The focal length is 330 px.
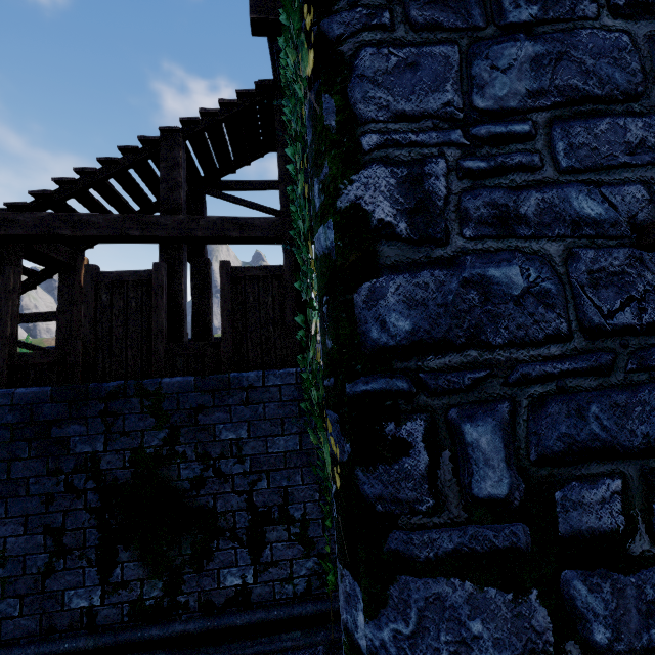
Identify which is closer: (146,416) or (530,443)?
(530,443)

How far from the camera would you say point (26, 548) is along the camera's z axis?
131 inches

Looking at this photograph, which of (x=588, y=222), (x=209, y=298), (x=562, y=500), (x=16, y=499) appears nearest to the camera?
(x=562, y=500)

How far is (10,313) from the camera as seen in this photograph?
449 cm

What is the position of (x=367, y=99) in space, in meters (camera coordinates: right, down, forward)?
(0.25, -1.42, 2.04)

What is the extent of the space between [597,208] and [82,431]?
4893mm

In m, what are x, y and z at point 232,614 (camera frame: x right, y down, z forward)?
(-0.98, 2.97, 3.39)

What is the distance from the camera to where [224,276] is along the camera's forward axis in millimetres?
4875

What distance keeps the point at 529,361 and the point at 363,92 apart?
75.0 inches

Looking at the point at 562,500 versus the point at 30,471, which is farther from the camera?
the point at 30,471

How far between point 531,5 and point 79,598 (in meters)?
6.30

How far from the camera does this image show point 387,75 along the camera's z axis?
2.06 meters

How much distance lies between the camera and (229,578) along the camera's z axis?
11.4 feet

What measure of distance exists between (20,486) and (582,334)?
5130 mm

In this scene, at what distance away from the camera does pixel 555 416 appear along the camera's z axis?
69.9 inches

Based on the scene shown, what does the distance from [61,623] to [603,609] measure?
4.59 m

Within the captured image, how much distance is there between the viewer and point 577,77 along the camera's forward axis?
2082 millimetres

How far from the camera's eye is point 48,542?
3.35m

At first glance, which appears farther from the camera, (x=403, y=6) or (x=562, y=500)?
(x=403, y=6)

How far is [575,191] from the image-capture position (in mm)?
1968

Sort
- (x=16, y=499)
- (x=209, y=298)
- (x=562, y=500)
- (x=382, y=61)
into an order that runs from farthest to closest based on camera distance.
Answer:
(x=209, y=298) → (x=16, y=499) → (x=382, y=61) → (x=562, y=500)

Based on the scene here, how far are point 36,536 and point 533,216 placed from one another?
5232 millimetres

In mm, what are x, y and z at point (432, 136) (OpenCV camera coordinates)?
(643, -1169, 2006)
